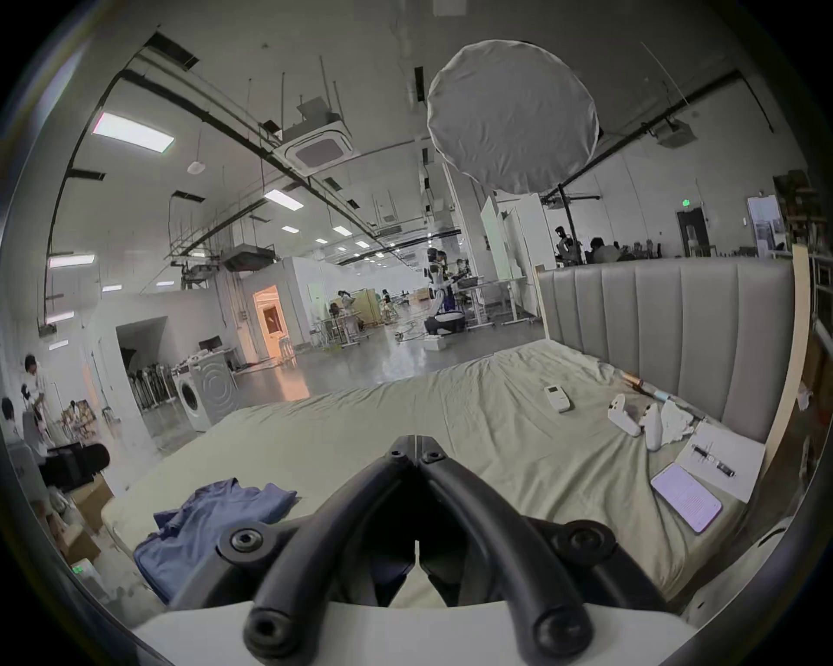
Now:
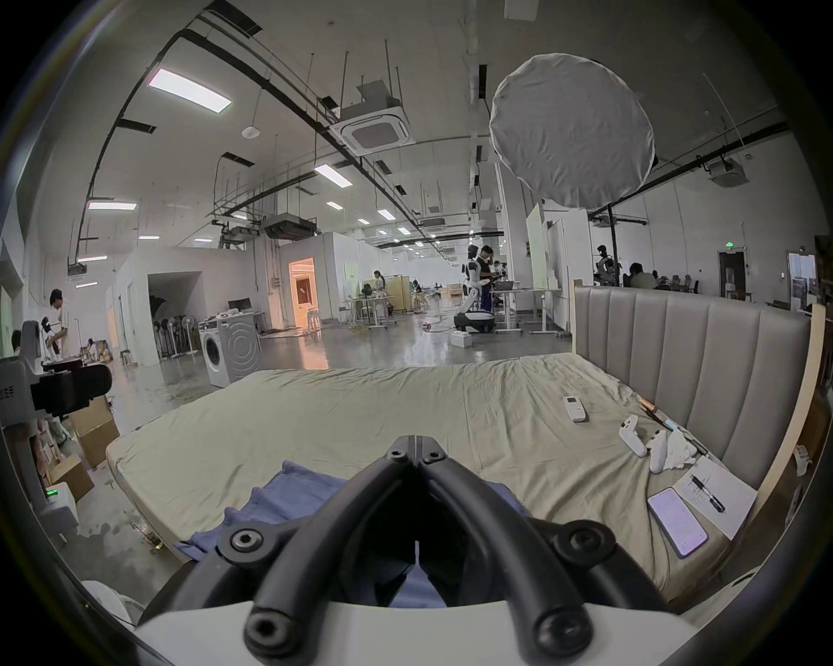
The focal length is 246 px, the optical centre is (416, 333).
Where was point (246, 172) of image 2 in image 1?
[198, 208]
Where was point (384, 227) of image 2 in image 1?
[342, 244]
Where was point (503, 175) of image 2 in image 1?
[452, 174]
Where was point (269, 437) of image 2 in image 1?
[252, 481]
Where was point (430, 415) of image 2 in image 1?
[410, 431]
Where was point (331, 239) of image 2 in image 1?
[291, 264]
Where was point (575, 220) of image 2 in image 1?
[528, 206]
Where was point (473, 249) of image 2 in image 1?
[432, 251]
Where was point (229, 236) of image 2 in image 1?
[190, 275]
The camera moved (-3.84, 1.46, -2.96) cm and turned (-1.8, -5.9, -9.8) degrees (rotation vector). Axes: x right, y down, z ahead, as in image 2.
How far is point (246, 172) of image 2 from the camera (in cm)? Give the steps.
In image 1: (198, 208)
Lens distortion: too large to triangulate
Estimated depth ≈ 511.7 cm
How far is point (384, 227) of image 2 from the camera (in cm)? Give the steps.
In image 1: (342, 244)
Lens distortion: small
Without the rotation = (342, 244) rotated by (1.8, 5.9, 9.8) degrees = (385, 228)
Disparity in x = 385 - 384 = 1 px, too small to triangulate
Estimated depth ≈ 775.1 cm
